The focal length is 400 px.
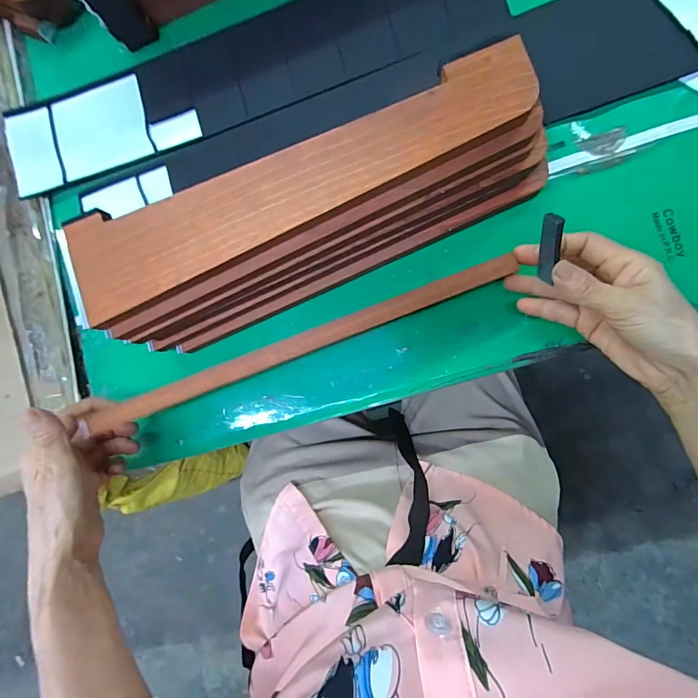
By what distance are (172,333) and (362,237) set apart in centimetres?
17.8

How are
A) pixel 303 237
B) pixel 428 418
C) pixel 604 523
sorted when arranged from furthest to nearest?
pixel 604 523, pixel 428 418, pixel 303 237

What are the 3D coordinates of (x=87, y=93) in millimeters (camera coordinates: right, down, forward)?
(-266, -260, 406)

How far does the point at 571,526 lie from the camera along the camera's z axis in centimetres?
95.0

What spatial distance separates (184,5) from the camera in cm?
40.1

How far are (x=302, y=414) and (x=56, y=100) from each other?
0.413 meters

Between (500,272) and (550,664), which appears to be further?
(500,272)

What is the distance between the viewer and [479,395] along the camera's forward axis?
18.03 inches

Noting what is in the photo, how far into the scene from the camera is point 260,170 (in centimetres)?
27.9

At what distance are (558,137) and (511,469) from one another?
312 millimetres

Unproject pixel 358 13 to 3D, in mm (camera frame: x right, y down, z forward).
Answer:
(9, -304, 362)

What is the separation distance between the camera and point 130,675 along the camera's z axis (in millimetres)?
293

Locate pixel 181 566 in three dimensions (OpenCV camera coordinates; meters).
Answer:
(-0.446, 0.581, 1.065)

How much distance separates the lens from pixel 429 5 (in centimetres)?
35.5

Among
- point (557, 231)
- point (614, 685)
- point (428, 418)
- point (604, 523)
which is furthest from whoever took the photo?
point (604, 523)

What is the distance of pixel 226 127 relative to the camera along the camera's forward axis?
1.260 ft

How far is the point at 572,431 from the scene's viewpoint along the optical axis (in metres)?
0.971

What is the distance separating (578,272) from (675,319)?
60 mm

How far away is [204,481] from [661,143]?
972 millimetres

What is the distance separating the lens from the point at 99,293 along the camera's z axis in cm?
29.5

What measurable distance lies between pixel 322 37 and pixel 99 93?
23.3cm

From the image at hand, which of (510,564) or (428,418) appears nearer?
(510,564)
